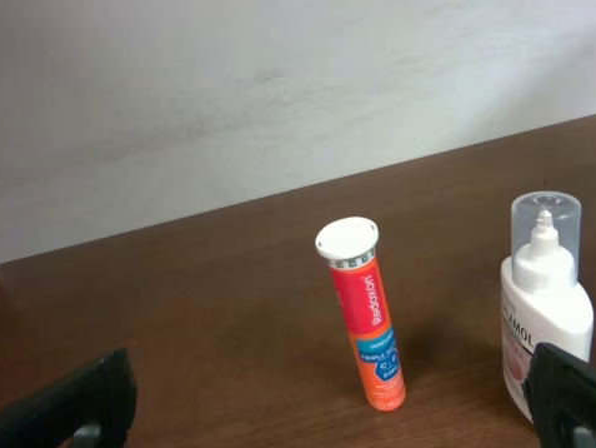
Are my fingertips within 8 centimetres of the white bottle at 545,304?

no

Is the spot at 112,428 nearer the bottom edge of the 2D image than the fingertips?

Yes.

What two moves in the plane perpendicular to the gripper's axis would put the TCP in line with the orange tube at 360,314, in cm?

It's 1.5 centimetres right and 7.6 centimetres down.

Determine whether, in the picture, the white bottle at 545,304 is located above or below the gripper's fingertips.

In the picture, the white bottle at 545,304 is above the gripper's fingertips.

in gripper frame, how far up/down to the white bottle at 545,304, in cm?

Shift 5.1 centimetres down.

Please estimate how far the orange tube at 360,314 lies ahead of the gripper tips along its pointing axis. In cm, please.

About 11.4 centimetres.

